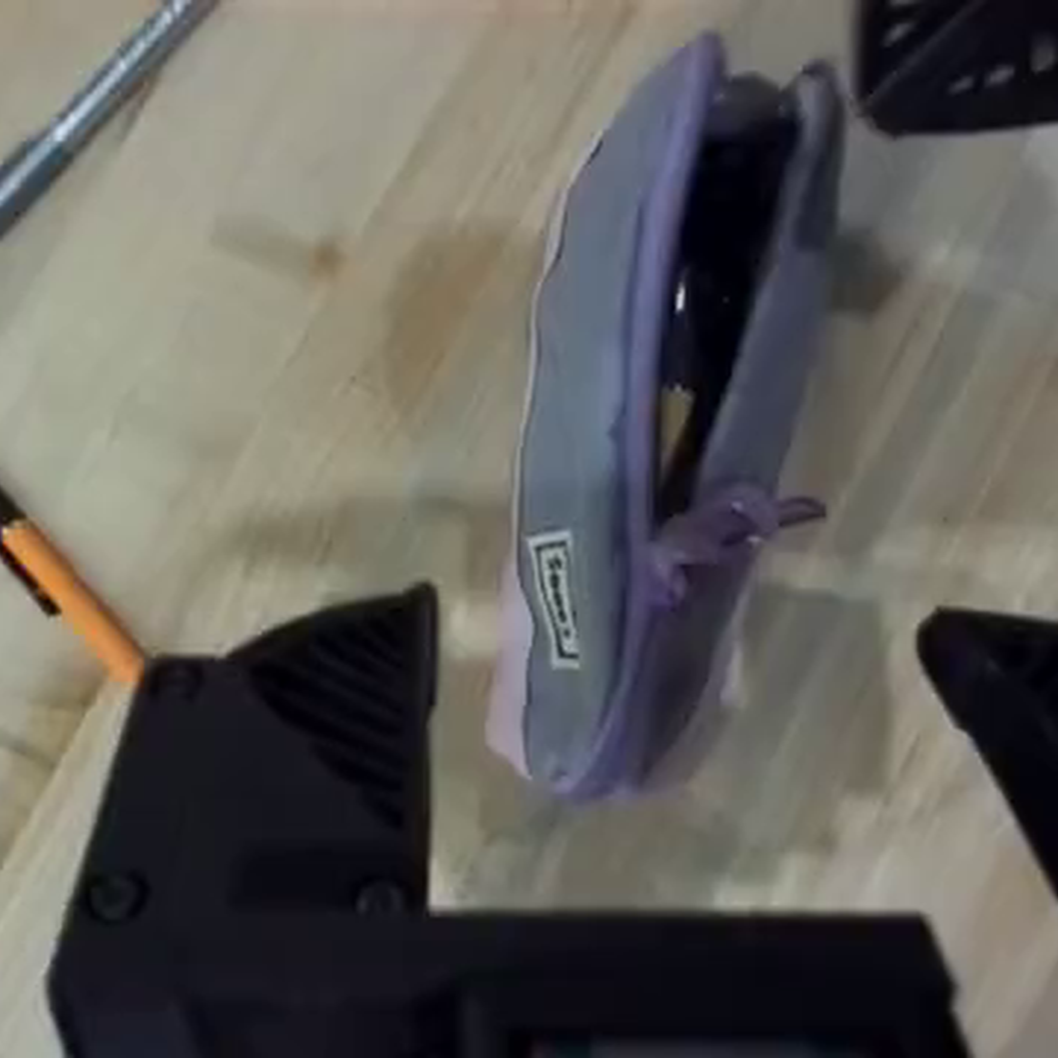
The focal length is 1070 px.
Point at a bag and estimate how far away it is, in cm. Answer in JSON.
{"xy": [642, 504], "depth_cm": 26.6}
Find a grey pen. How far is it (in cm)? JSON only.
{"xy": [83, 119], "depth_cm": 37.1}
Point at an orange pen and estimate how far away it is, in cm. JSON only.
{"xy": [39, 559], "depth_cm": 36.0}
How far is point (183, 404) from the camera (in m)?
0.370
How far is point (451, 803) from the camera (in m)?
0.361
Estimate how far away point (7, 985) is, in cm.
35.9
